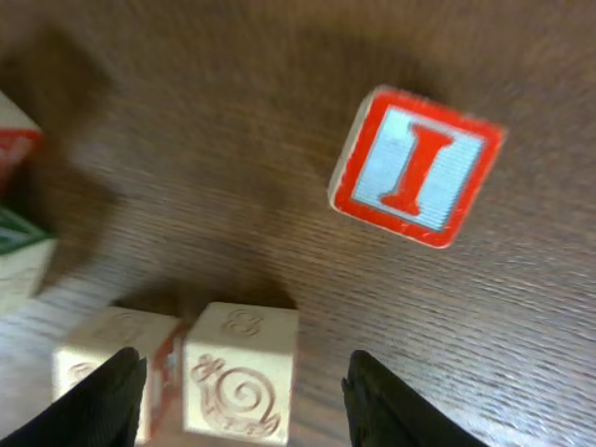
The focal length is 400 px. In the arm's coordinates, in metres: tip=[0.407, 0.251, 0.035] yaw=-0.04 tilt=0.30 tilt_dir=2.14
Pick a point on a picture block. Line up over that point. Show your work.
Picture block: at (239, 361)
Where the gripper would land: (253, 336)
Error right in the image ≈ -0.003 m
Error up in the image ≈ -0.005 m
Image right, in the arm's axes = (cos(yaw), sin(yaw)) = (cos(-0.04), sin(-0.04)) = (0.999, -0.040)
Image up, in the arm's axes = (-sin(yaw), cos(yaw)) = (0.040, 0.999)
Move = error right × image right + error up × image up = -0.003 × (0.999, -0.040) + (-0.005) × (0.040, 0.999) = (-0.003, -0.005) m
Goal = tip + move = (0.407, 0.251) + (-0.003, -0.005) = (0.404, 0.246) m
Distance to move = √((-0.003)² + (-0.005)²) = 0.006 m
Lined up already (within 0.02 m)? 0.006 < 0.02, so yes
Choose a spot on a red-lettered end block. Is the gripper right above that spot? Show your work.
Red-lettered end block: at (421, 150)
Where the gripper would land: (253, 336)
Error right in the image ≈ 0.039 m
Error up in the image ≈ 0.052 m
Image right, in the arm's axes = (cos(yaw), sin(yaw)) = (cos(-0.04), sin(-0.04)) = (0.999, -0.040)
Image up, in the arm's axes = (-sin(yaw), cos(yaw)) = (0.040, 0.999)
Move = error right × image right + error up × image up = 0.039 × (0.999, -0.040) + 0.052 × (0.040, 0.999) = (0.041, 0.050) m
Goal = tip + move = (0.407, 0.251) + (0.041, 0.050) = (0.448, 0.301) m
Distance to move = √(0.041² + 0.050²) = 0.065 m
Lined up (within 0.02 m)? 0.065 ≥ 0.02, so no
